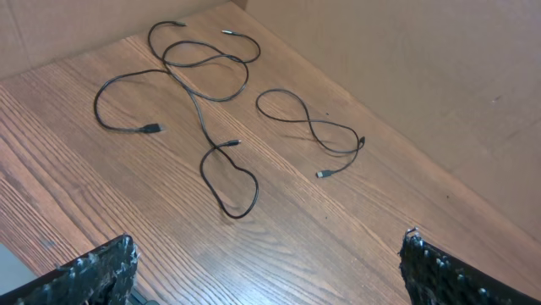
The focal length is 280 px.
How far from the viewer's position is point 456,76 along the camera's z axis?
2.228ft

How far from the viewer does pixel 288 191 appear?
1.874 ft

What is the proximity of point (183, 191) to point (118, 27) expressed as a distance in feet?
1.363

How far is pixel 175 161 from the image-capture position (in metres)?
0.514

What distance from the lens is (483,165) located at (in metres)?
0.759

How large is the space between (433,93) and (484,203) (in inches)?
14.71

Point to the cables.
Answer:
(202, 119)

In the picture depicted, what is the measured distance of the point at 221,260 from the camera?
1.480 feet

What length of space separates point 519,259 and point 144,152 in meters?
0.967

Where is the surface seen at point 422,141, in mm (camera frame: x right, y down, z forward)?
(450, -34, 816)

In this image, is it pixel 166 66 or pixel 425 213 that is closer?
pixel 166 66

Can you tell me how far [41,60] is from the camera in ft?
1.688

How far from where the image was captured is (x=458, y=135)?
29.62 inches

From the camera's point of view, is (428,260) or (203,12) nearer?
(428,260)

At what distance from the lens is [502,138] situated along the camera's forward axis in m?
0.698

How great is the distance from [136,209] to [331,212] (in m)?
0.376

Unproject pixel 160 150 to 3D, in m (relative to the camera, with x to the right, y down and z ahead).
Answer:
(-0.209, -0.005, 0.514)

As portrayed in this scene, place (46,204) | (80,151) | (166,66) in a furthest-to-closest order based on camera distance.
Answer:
(166,66) > (80,151) > (46,204)
